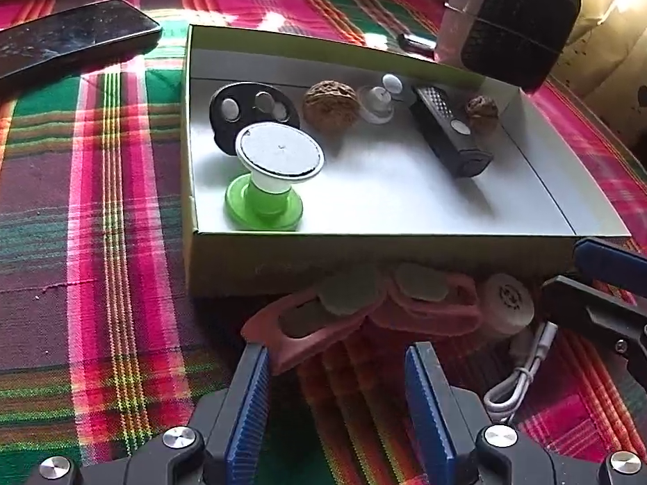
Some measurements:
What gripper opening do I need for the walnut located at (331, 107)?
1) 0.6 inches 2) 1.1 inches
2
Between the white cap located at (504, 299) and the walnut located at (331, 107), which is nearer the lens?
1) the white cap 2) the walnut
1
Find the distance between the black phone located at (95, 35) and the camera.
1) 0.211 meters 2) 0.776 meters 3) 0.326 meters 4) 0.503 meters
1
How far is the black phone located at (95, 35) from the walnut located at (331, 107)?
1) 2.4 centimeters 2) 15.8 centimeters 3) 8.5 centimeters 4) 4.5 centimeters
2
